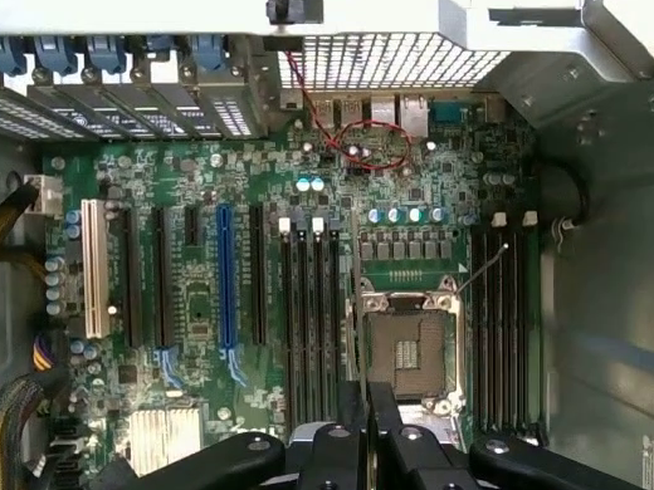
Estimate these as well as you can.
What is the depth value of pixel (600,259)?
Around 27.1cm.
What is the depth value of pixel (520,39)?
Around 19.5cm.
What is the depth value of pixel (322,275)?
Around 32.4cm.
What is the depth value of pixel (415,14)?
Around 17.7cm.
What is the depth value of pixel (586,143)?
Around 27.7cm.
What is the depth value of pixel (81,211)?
Around 31.6cm.
